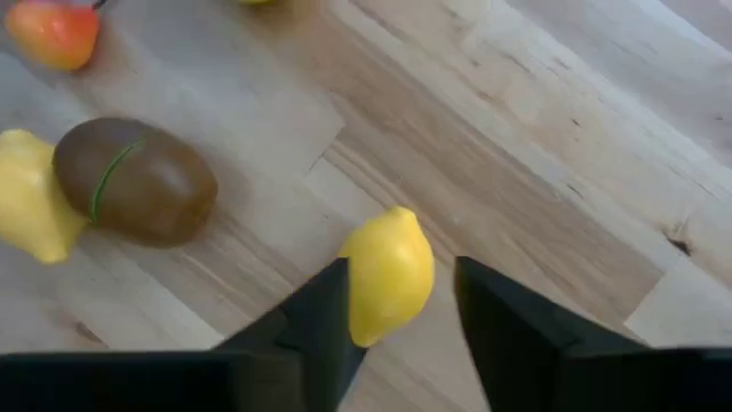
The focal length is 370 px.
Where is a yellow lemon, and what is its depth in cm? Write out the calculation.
Pixel: (389, 275)
Endpoints: (380, 215), (396, 328)
Size in the image = √((396 − 380)² + (328 − 215)²) = 114 px
Real size ≈ 4.8 cm
Depth = focal length × real size ÷ size in the image = 370 × 4.8 ÷ 114 = 15.6 cm
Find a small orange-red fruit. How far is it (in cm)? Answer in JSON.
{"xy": [52, 32], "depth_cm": 17.2}
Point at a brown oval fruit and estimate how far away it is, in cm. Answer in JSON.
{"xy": [135, 181], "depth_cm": 14.9}
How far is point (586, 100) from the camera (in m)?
0.181
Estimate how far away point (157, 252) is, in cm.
19.5
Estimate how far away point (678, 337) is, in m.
0.179
